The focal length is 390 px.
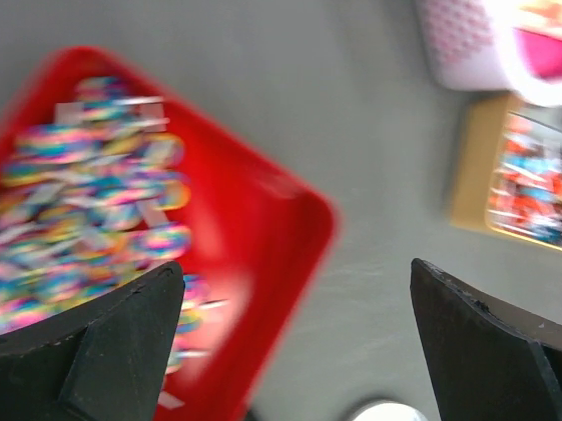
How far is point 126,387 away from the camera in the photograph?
10.1 centimetres

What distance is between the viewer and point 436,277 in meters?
0.121

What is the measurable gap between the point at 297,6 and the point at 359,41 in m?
0.056

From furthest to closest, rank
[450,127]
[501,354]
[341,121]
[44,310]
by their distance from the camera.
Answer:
[450,127]
[341,121]
[44,310]
[501,354]

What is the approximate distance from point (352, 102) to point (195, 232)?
0.159 m

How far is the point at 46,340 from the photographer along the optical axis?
0.250 ft

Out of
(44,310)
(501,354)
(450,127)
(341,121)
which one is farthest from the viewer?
(450,127)

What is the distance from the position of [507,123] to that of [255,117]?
19.6 cm

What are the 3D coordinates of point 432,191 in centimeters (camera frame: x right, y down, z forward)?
(13.1, -1.6, 33.5)

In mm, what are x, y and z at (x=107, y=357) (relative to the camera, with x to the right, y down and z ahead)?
(-41, 35, 92)

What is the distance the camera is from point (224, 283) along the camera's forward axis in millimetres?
280

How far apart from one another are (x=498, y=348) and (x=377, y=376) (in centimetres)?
26.2

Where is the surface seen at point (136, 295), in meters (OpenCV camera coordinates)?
(-0.040, 0.024, 0.108)

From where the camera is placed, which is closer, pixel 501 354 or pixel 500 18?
pixel 501 354

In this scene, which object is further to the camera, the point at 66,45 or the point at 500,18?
the point at 66,45

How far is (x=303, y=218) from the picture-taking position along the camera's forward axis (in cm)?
29.5

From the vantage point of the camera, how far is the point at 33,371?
6.7cm

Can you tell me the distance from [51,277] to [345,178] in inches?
8.30

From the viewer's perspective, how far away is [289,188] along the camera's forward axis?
0.914ft

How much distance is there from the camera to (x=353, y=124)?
0.313m

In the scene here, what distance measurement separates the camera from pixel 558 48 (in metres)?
0.278

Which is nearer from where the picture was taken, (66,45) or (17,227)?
(17,227)

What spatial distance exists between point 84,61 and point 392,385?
12.77 inches
